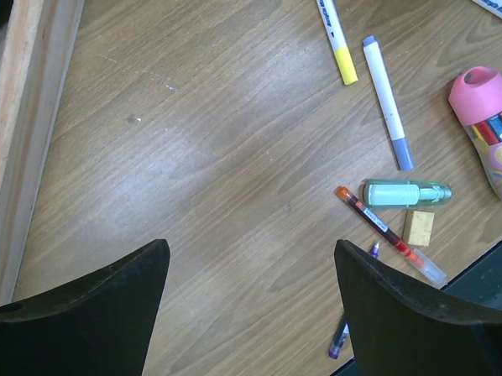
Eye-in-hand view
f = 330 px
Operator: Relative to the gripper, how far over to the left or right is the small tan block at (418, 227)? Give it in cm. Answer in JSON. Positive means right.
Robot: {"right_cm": 15.0}
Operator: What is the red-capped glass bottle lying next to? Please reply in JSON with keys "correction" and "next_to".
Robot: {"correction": "The bottle is green-tinted and has no red cap", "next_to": "a small tan block"}
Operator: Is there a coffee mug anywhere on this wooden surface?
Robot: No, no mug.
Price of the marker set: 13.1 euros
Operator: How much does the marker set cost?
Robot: The marker set costs 13.1 euros.
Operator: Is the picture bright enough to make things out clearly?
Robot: Yes, the lighting is fairly even and the objects on the wood are easy to make out.
